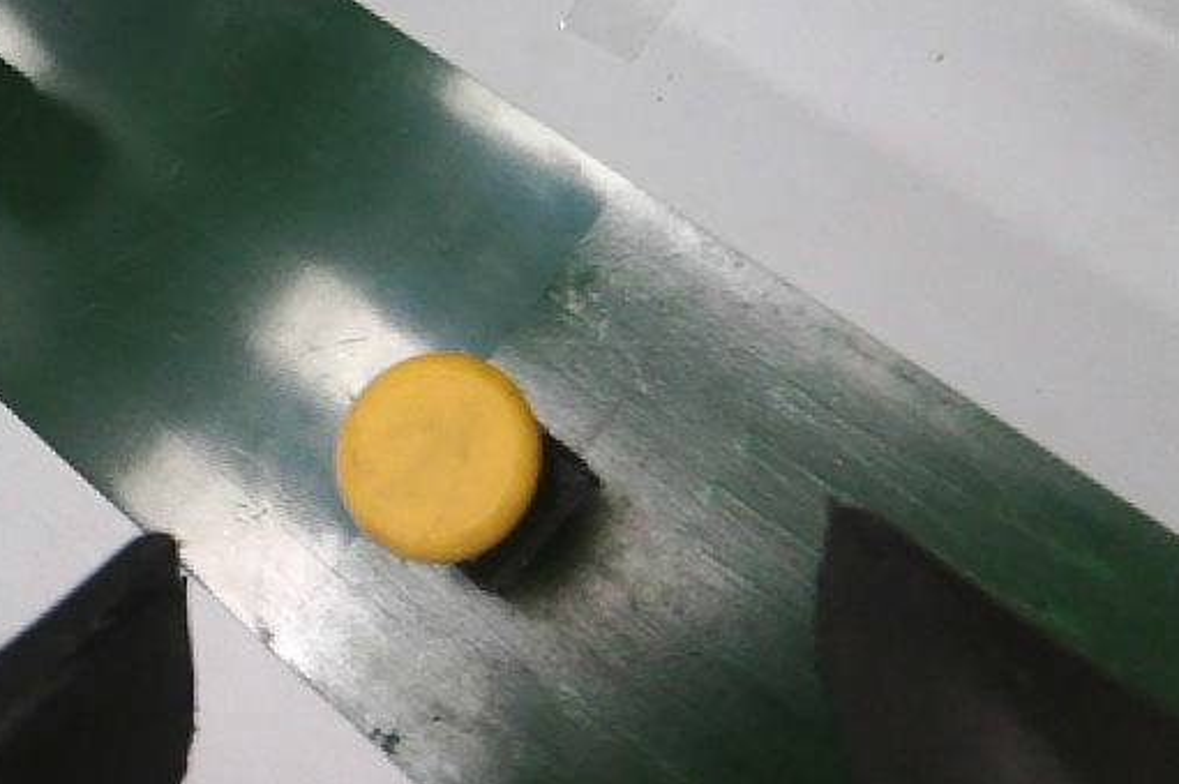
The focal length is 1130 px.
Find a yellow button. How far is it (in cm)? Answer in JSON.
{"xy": [441, 434], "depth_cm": 21.2}
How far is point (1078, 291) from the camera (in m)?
0.328
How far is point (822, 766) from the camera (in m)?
0.242
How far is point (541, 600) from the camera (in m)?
0.262
